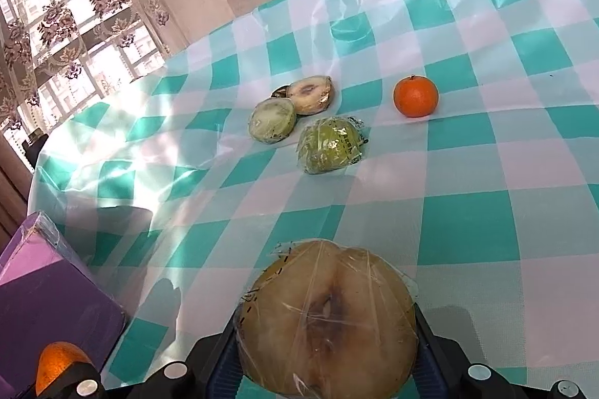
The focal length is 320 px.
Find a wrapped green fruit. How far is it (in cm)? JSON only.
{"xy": [332, 143], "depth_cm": 25.4}
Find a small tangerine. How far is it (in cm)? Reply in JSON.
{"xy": [415, 96], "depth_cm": 26.5}
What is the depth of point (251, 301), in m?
0.109
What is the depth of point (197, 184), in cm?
38.1
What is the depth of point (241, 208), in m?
0.288
